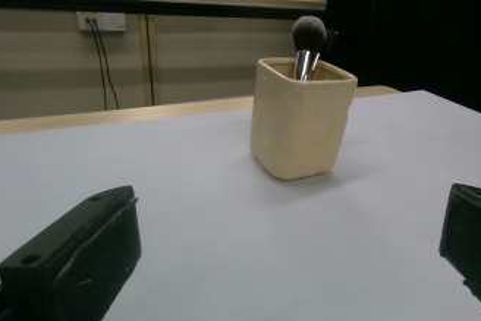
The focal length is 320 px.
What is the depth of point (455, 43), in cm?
108.7
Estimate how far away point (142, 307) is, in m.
0.201
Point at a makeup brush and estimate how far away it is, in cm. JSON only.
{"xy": [307, 44], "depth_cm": 33.0}
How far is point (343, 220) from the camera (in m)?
0.296
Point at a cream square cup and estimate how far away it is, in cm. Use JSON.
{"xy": [302, 119], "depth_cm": 29.4}
